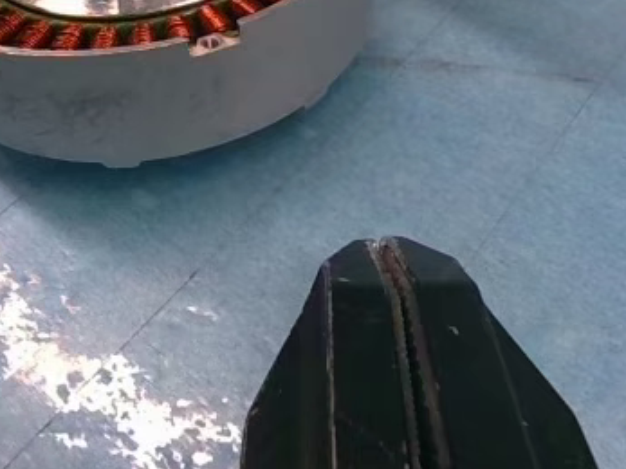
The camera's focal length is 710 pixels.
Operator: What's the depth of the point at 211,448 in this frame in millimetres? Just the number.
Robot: 105
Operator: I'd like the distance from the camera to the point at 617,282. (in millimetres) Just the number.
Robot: 119
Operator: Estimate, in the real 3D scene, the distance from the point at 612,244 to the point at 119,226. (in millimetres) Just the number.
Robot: 85
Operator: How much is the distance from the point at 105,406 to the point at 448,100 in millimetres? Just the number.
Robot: 84
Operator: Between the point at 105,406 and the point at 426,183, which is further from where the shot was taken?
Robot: point at 426,183
